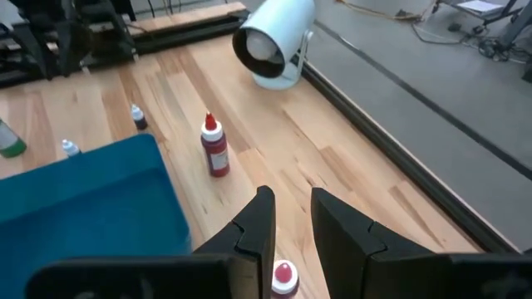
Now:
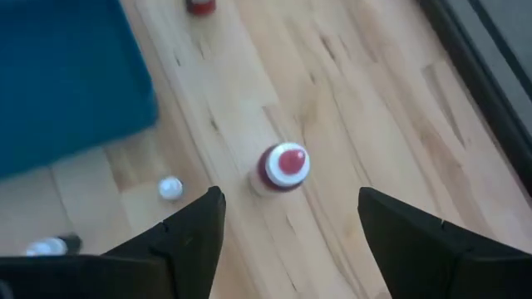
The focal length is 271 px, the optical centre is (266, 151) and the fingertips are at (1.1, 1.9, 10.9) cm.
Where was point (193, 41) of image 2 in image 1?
[215, 195]
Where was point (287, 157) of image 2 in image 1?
[280, 270]
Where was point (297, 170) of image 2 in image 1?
[288, 278]
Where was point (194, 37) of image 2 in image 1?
[215, 192]
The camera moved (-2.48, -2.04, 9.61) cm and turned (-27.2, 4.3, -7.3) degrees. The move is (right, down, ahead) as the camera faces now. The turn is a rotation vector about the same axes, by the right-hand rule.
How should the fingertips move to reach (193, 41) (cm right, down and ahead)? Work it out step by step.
Match in image 1: (215, 195)
Lens distortion: small
Corrected for the turn = (215, 195) rotated by (27.2, -4.3, 7.3) degrees = (194, 54)
Shift in y = 54 - 41 = 13 px
Pixels from centre = 54 - 151 = -97 px
Depth = (focal length · move down - pixels from centre · move ahead) / shift = (271 · (-2.04) - (-97) · 9.61) / 13 = (-552.84 - (-932.17)) / 13 = 379.33 / 13 = 29.2 cm
Right of the camera = (x - centre x) · depth / focal length = (193 - 266) · 29.2 / 271 = -7.9 cm
Down from the camera = (y - centre y) · depth / focal length = (41 - 151) · 29.2 / 271 = -11.9 cm
Offset = (right, down, depth) - fingertips = (-7.9, -11.9, 29.2) - (1.1, 1.9, 10.9) = (-9.0, -13.8, 18.3) cm
Between the fingers? no
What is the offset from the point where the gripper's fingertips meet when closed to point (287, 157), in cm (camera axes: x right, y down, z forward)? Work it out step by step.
Match in image 1: (280, 270)
Lens distortion: small
Corrected for the turn = (280, 270) rotated by (27.2, -4.3, 7.3) degrees = (253, 134)
Shift in x = 253 - 287 = -34 px
Pixels from centre = 253 - 266 = -13 px
Depth = (focal length · move right - pixels from centre · move ahead) / shift = (271 · (-2.48) - (-13) · 9.61) / (-34) = (-672.08 - (-124.93)) / (-34) = -547.15 / (-34) = 16.1 cm
Right of the camera = (x - centre x) · depth / focal length = (287 - 266) · 16.1 / 271 = 1.2 cm
Down from the camera = (y - centre y) · depth / focal length = (157 - 151) · 16.1 / 271 = 0.4 cm
Offset = (right, down, depth) - fingertips = (1.2, 0.4, 16.1) - (1.1, 1.9, 10.9) = (0.1, -1.5, 5.2) cm
Between the fingers? no
